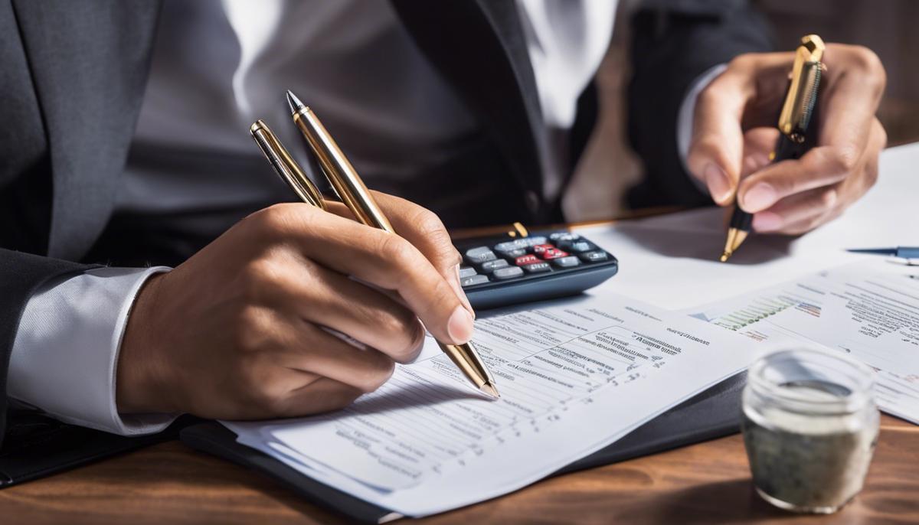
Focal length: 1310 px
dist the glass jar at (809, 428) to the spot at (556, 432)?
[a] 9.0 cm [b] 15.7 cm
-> a
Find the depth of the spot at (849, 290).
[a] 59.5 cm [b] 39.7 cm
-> a
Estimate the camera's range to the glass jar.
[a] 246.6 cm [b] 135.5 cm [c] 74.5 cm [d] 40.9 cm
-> d
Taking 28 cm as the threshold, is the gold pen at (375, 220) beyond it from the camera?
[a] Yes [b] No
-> a
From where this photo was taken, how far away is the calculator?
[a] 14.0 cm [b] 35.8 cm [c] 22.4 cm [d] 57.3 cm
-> d
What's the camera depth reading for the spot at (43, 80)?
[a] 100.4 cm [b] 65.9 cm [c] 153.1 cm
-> b
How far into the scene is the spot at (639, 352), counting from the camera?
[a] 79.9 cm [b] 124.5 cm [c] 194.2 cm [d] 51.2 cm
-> d
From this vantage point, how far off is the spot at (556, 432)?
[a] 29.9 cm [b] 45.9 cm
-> b
